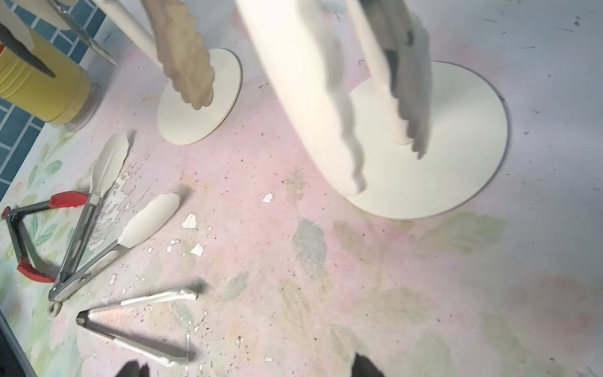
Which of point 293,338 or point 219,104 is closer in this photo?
point 293,338

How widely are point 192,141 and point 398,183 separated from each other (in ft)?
0.823

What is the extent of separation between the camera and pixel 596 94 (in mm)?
283

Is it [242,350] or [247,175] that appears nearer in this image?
[242,350]

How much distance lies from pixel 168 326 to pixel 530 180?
0.335 metres

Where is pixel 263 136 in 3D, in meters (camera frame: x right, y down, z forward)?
(-0.045, -0.055, 0.381)

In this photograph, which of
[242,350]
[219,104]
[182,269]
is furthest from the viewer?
[219,104]

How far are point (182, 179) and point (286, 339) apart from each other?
21.6 cm

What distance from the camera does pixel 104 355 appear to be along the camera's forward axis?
35.3 cm

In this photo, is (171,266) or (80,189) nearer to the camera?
(171,266)

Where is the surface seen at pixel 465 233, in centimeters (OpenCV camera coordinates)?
(11.6, 3.0, 27.8)

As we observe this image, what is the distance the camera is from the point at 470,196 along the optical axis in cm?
28.3

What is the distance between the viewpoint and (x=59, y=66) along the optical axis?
47.4 cm

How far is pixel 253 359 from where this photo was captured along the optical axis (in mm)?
297

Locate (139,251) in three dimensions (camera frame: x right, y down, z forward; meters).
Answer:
(-0.200, 0.073, 0.389)

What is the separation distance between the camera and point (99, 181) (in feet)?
1.457

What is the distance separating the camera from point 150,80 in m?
0.511

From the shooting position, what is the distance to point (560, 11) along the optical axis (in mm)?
313

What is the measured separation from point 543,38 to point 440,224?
16.4 centimetres

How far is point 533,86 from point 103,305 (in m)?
0.472

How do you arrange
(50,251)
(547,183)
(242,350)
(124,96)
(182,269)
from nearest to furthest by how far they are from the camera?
(547,183) < (242,350) < (182,269) < (50,251) < (124,96)

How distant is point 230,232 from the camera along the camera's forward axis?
0.351m

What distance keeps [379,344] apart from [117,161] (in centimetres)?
40.9
